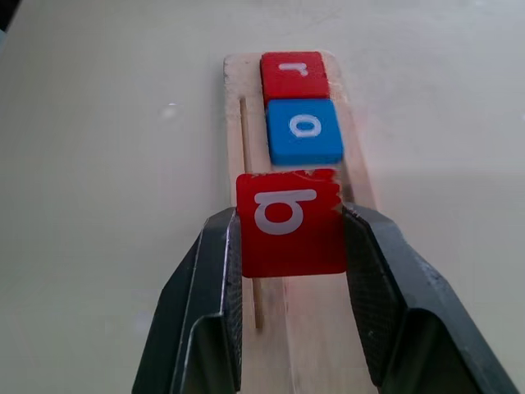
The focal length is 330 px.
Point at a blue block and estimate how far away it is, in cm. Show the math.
Location: (303, 127)
Endpoints: (268, 133), (339, 130)
Size in the image = sqrt((339 - 268)**2 + (133 - 130)**2) = 71 px
Actual size ~ 3.2 cm
Depth = focal length * actual size / size in the image = 330 * 3.2 / 71 = 14.9 cm
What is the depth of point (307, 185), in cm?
9.8
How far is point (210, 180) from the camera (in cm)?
14.2
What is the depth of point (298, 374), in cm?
10.6
